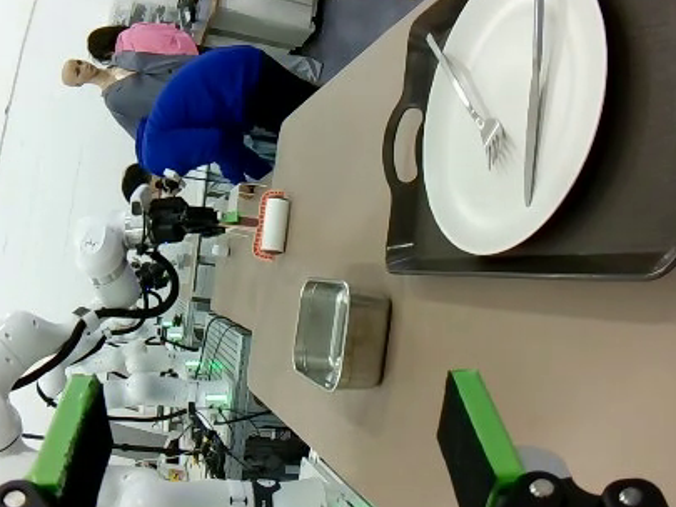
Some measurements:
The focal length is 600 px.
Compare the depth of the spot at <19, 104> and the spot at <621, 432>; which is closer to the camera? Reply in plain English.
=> The spot at <621, 432>, it seems.
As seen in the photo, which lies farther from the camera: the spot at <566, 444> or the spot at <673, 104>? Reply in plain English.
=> The spot at <566, 444> is the farther one.
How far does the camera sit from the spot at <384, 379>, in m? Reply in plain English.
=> Approximately 0.673 m.
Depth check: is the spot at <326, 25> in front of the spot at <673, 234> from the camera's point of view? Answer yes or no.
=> No
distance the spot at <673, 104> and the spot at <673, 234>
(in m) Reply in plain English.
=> Straight line: 0.081 m.
